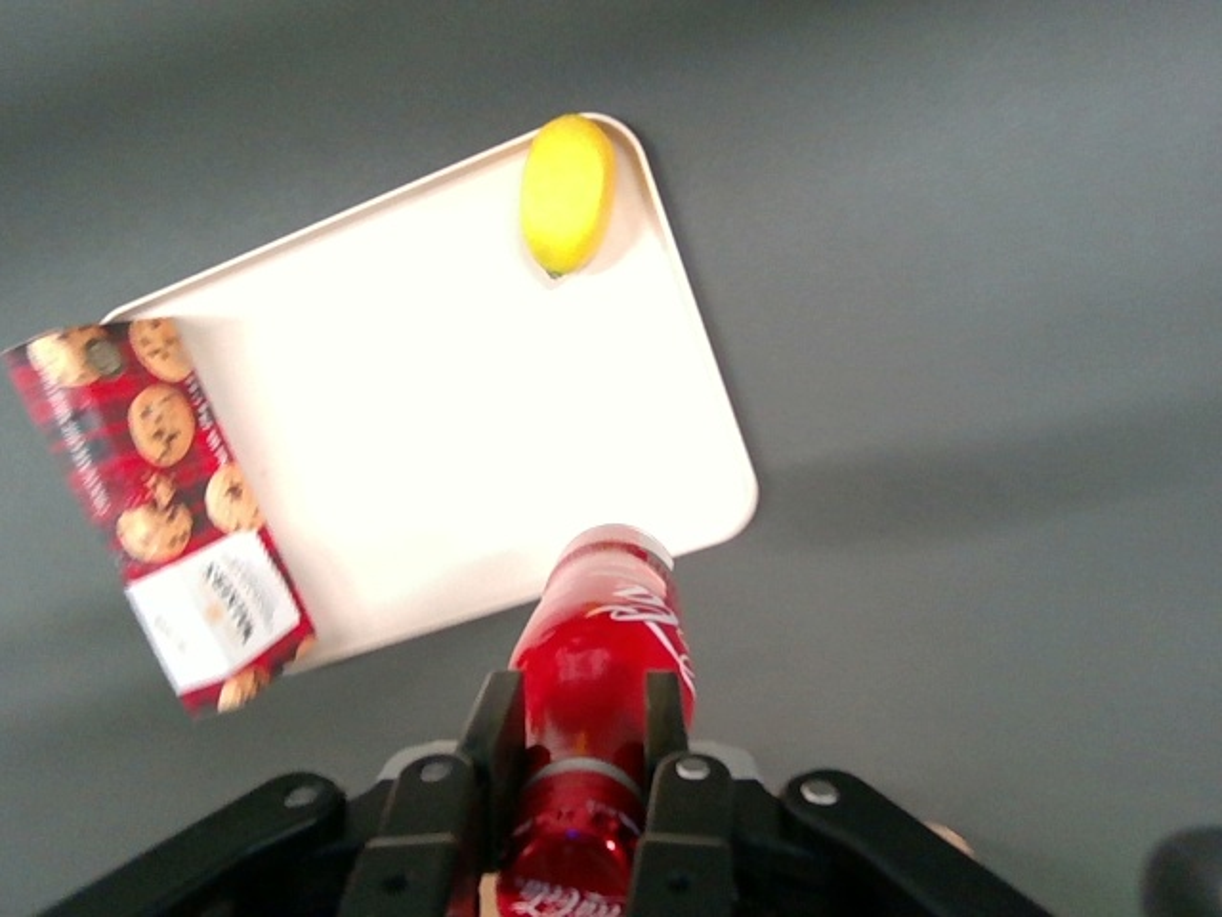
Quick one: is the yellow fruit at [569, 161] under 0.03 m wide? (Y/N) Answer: N
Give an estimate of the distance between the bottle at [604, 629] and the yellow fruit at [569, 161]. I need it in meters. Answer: 0.272 m
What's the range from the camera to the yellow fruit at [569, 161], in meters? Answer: 0.370 m
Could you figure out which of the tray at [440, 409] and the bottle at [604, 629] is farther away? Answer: The tray
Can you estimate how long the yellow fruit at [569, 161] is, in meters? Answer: 0.079 m
